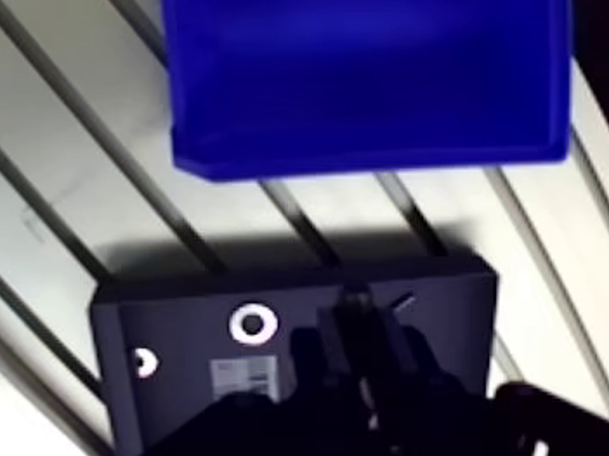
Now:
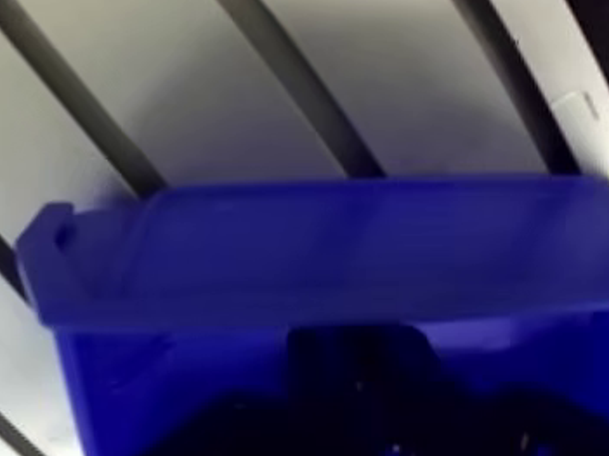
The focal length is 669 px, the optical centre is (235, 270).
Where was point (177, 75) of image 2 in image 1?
out of view
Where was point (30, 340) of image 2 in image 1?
[127, 52]
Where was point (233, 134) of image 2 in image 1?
out of view
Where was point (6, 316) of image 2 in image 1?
[112, 36]
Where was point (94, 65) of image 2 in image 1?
out of view
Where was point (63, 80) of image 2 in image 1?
out of view
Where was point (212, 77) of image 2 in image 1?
out of view
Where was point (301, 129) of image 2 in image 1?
out of view
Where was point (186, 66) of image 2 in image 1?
out of view
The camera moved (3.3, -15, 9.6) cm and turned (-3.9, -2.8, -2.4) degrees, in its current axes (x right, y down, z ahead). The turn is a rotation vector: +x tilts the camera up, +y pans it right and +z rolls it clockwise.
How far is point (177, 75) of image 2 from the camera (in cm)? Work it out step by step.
Match in image 1: out of view, so can't triangulate
Depth ≈ 16.8 cm
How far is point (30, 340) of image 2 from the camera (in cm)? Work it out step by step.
Match in image 1: (127, 52)
Lens distortion: too large to triangulate
Depth ≈ 20.5 cm
